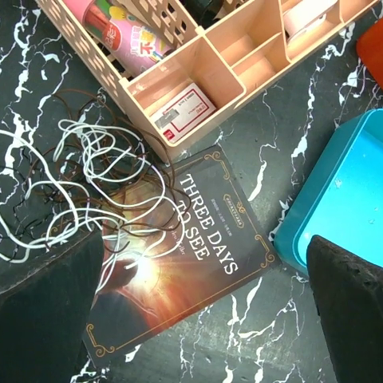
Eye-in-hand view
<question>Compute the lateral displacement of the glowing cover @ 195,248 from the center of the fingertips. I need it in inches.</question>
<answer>left: 0.4</answer>
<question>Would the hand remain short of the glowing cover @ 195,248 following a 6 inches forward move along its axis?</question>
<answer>nope</answer>
